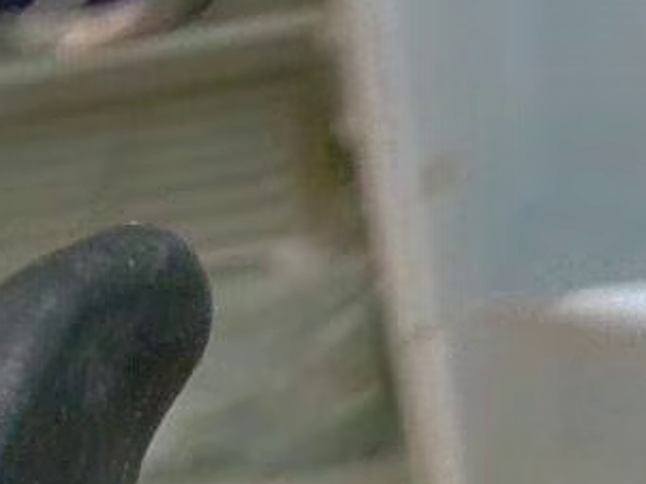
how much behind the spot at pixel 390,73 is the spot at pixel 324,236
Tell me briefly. The spot at pixel 324,236 is 30.6 centimeters farther back.
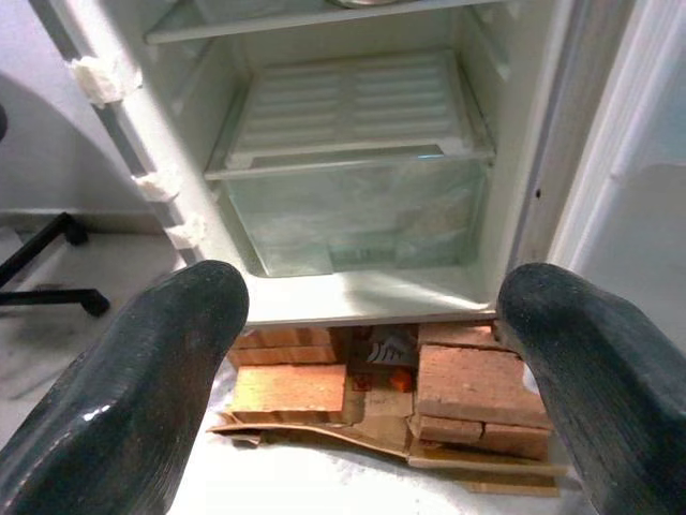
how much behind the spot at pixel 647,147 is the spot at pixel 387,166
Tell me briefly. The spot at pixel 387,166 is 28.3 centimeters farther back.
